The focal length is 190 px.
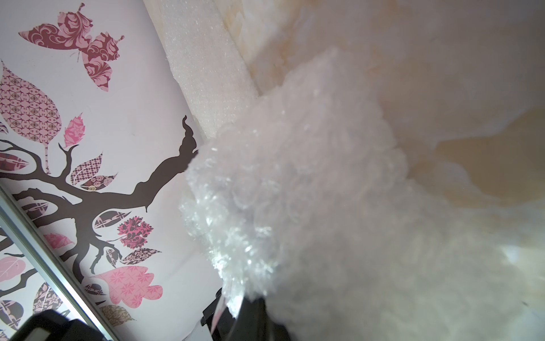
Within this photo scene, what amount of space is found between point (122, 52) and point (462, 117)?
2.249 feet

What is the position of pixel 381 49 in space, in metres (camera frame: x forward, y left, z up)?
(0.088, -0.053, 0.050)

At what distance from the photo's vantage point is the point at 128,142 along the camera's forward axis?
52.9 cm

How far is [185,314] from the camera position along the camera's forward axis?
2.069 feet

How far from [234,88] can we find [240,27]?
69mm

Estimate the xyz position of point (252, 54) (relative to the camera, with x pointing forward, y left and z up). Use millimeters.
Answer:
(177, 13, 96)

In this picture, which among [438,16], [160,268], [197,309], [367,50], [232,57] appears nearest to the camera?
[438,16]

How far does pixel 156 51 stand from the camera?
0.54 metres

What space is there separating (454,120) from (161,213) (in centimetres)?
65.8

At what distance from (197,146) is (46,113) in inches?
13.66

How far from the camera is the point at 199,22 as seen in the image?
24.5 centimetres

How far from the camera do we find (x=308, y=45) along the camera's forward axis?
0.397 feet

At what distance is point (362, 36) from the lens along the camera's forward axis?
0.09m

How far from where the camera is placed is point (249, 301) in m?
0.07

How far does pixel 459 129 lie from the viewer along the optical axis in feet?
0.25

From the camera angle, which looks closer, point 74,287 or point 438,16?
point 438,16

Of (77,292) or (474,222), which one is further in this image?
(77,292)
